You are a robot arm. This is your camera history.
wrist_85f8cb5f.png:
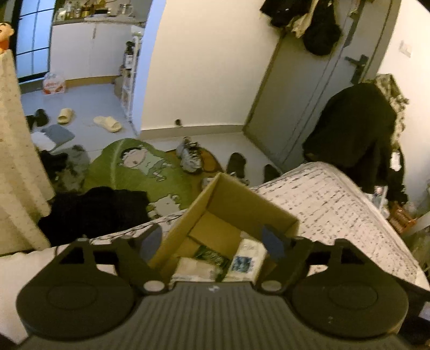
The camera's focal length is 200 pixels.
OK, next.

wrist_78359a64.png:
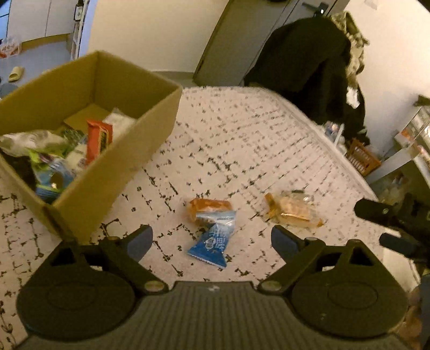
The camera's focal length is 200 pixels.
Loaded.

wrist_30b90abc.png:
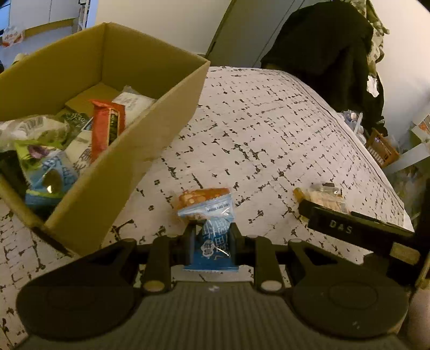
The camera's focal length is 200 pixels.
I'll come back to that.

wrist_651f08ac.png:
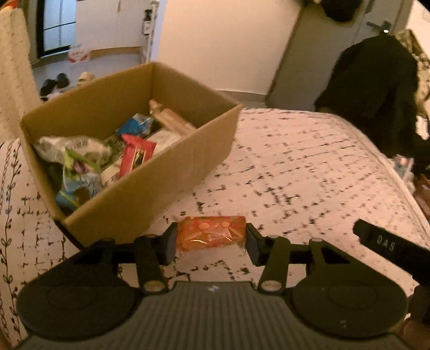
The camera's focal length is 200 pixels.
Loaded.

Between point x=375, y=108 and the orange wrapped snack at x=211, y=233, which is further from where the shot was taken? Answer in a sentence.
Of the pair the orange wrapped snack at x=211, y=233 and point x=375, y=108, the one farther out is point x=375, y=108.
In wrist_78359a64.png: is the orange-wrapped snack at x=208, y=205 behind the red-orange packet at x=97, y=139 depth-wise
Yes
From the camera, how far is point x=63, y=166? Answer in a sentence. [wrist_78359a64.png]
The distance from the camera to point x=63, y=166 comes out to 5.0in.
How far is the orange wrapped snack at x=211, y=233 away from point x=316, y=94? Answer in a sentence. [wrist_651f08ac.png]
From the orange wrapped snack at x=211, y=233 to point x=316, y=94 it is 52.4in.
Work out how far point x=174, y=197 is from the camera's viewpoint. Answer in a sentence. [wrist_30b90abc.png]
Point x=174, y=197 is at a depth of 7.5in.
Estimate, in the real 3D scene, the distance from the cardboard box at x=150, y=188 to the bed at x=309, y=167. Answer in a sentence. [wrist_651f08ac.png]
The distance of the cardboard box at x=150, y=188 from the bed at x=309, y=167 is about 10.6in.
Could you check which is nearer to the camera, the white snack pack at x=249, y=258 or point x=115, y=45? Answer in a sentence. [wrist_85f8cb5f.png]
For the white snack pack at x=249, y=258 versus point x=115, y=45, closer to the camera is the white snack pack at x=249, y=258.
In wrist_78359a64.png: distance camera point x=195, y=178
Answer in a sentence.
The distance from the camera to point x=195, y=178 comes out to 10.6in.
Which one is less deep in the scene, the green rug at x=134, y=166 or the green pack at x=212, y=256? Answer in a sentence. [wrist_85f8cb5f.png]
The nearer to the camera, of the green rug at x=134, y=166 and the green pack at x=212, y=256, is the green pack.
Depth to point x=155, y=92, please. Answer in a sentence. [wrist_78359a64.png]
The depth at point x=155, y=92 is 9.1in.
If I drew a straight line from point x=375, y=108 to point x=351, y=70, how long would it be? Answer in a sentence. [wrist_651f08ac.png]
Measured in 3D, the distance from point x=375, y=108 to point x=351, y=70 is 6.3in.
